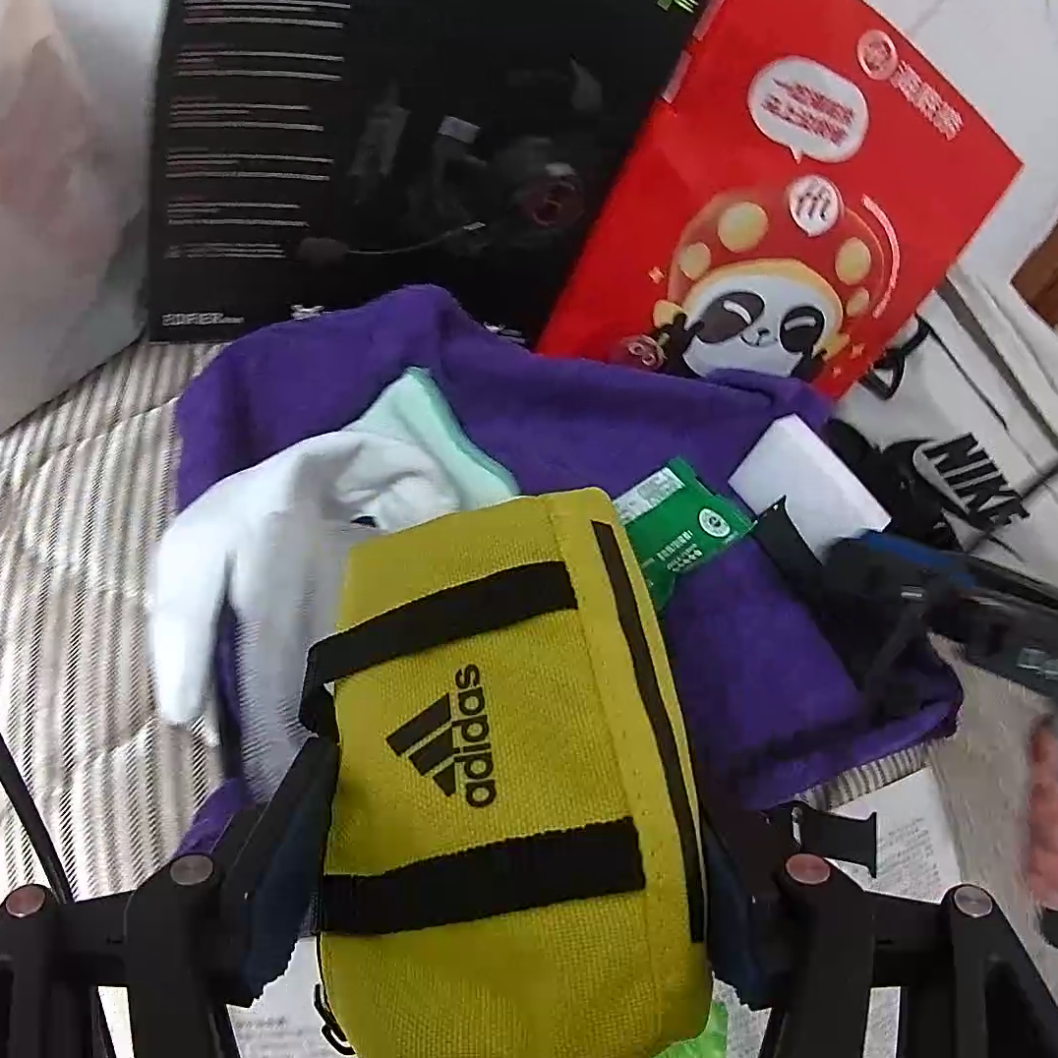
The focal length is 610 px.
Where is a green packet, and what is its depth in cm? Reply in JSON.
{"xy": [679, 522], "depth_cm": 28.2}
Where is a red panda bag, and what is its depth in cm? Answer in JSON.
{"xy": [810, 181], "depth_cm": 22.2}
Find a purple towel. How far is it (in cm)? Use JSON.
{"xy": [755, 674], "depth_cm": 25.7}
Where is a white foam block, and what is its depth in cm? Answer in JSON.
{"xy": [789, 464], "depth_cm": 28.6}
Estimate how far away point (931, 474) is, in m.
0.350
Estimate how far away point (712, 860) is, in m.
0.079
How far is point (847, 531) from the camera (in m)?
0.272
